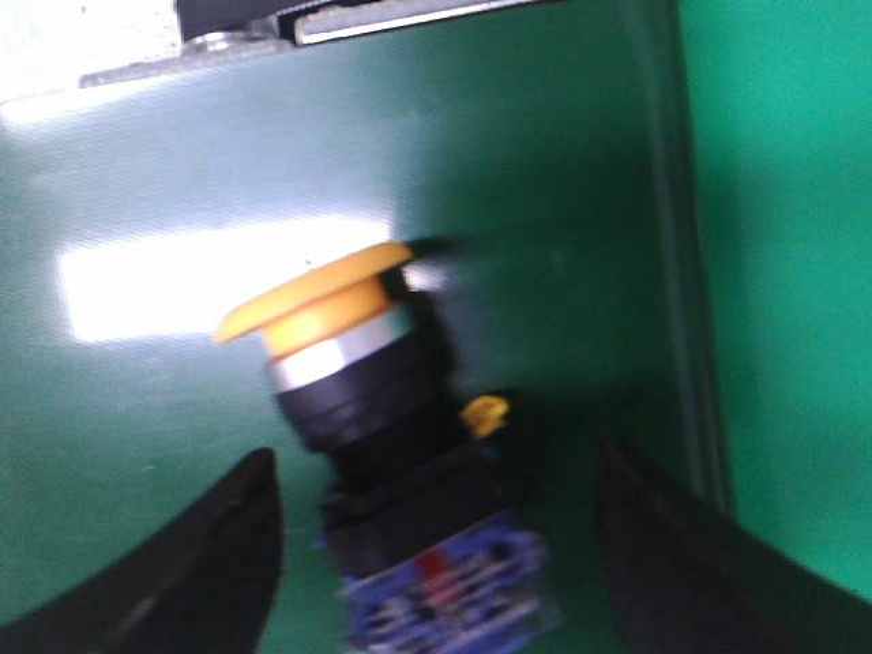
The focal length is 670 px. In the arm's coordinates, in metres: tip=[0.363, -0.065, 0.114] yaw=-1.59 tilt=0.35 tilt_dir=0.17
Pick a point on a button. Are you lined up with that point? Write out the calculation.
Button: pixel (368, 450)
Where the gripper would land: (451, 479)
Offset right in the image: about -0.016 m
Offset up in the image: about 0.006 m
Image right, in the arm's axes = (cos(yaw), sin(yaw)) = (cos(-1.59), sin(-1.59)) = (-0.019, -1.000)
Image up, in the arm's axes = (-sin(yaw), cos(yaw)) = (1.000, -0.019)
Move = offset right * image right + offset up * image up = -0.016 * (-0.019, -1.000) + 0.006 * (1.000, -0.019) = (0.006, 0.016) m
New position = tip + move = (0.363, -0.065) + (0.006, 0.016) = (0.369, -0.049) m
Distance to move = sqrt(0.006^2 + 0.016^2) = 0.017 m
Lined up (within 0.02 m)? 0.017 < 0.02, so yes
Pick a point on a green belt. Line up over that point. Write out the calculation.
Green belt: pixel (545, 177)
Where the gripper would land: (451, 479)
Offset right in the image: about 0.021 m
Offset up in the image: about 0.059 m
Image right, in the arm's axes = (cos(yaw), sin(yaw)) = (cos(-1.59), sin(-1.59)) = (-0.019, -1.000)
Image up, in the arm's axes = (-sin(yaw), cos(yaw)) = (1.000, -0.019)
Move = offset right * image right + offset up * image up = 0.021 * (-0.019, -1.000) + 0.059 * (1.000, -0.019) = (0.059, -0.022) m
New position = tip + move = (0.363, -0.065) + (0.059, -0.022) = (0.422, -0.087) m
Distance to move = sqrt(0.059^2 + (-0.022)^2) = 0.063 m
Lined up to begin with (within 0.02 m)? 0.063 >= 0.02, so no
